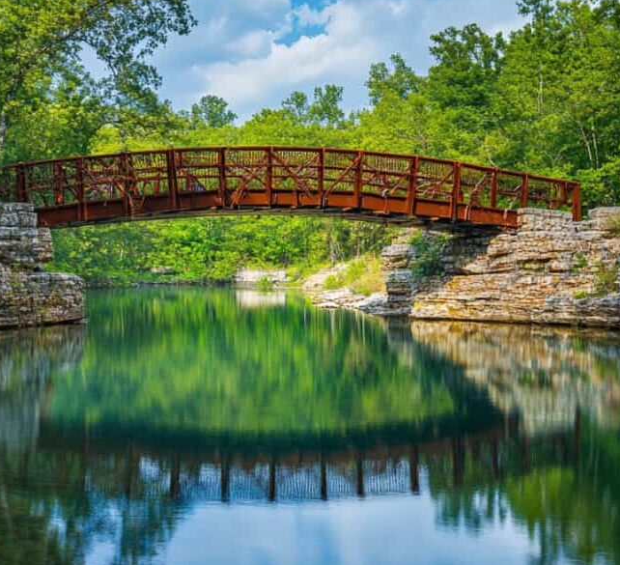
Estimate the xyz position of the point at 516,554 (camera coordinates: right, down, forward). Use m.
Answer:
(2.10, 2.77, 8.78)

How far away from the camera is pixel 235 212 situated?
32.0 metres

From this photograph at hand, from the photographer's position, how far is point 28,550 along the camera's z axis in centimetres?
843

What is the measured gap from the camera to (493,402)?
1764 cm

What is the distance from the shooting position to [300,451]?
13.3m

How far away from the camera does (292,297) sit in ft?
184

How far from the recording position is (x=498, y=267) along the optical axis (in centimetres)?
3341

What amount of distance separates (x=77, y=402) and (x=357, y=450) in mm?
6436

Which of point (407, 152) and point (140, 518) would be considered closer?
point (140, 518)

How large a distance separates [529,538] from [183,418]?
7.95 metres

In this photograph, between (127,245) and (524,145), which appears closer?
(524,145)

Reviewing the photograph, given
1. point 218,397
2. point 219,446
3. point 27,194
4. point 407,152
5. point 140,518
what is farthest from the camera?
point 407,152

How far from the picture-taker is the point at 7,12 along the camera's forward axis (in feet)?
116

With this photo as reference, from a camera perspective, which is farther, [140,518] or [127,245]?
[127,245]

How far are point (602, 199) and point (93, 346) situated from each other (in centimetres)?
2630

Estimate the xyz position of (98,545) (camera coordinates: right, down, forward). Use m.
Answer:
(-2.16, 2.69, 8.70)

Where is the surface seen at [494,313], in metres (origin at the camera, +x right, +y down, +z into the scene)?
(7.12, 1.19, 33.32)

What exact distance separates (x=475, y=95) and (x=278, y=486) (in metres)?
50.6

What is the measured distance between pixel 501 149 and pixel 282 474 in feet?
115

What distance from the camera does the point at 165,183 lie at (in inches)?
1273

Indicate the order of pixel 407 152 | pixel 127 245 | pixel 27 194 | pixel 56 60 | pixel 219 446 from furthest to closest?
1. pixel 127 245
2. pixel 407 152
3. pixel 56 60
4. pixel 27 194
5. pixel 219 446

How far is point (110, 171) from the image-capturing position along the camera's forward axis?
99.9 feet

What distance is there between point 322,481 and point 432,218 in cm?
2212
